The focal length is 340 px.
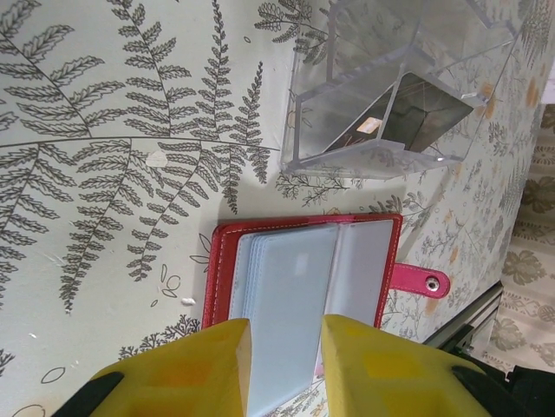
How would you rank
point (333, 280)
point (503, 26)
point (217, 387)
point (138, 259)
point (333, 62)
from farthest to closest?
point (503, 26)
point (333, 280)
point (333, 62)
point (138, 259)
point (217, 387)

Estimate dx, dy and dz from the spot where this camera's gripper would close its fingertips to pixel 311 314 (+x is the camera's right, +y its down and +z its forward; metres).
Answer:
(0.015, 0.021, 0.084)

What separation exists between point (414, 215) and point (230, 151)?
19.3cm

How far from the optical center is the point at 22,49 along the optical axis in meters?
0.08

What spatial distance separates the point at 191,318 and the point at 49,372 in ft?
0.16

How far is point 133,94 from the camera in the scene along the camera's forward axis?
0.10 meters

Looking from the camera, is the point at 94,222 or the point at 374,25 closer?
the point at 94,222

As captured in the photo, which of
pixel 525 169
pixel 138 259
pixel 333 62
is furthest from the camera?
pixel 525 169

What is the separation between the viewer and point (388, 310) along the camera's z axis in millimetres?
281

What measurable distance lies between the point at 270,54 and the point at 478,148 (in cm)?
30.7

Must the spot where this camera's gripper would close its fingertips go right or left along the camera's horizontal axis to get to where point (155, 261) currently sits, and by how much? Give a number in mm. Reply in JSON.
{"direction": "left", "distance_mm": 47}

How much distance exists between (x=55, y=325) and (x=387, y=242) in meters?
0.19

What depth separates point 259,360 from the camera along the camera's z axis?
6.14 inches

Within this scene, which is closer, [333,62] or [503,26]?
[333,62]

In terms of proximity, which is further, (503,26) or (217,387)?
(503,26)

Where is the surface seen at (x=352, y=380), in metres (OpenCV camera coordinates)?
(0.013, 0.031, 0.060)

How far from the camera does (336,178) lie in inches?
7.39

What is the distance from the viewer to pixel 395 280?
0.26 m

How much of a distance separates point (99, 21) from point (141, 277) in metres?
0.08

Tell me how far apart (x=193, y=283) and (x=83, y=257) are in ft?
0.14

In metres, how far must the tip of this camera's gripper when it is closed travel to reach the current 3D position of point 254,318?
0.06

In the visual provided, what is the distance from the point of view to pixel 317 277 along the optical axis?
17.5 cm

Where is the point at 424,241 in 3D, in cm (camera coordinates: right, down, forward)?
(13.0, 2.9, 30.3)

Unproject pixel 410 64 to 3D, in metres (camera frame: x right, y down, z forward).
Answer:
(0.048, -0.053, 0.124)

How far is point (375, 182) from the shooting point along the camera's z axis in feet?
0.72

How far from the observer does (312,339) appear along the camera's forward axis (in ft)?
0.60

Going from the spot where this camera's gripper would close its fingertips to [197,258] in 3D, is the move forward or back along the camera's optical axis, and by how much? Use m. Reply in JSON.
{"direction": "forward", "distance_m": 0.040}
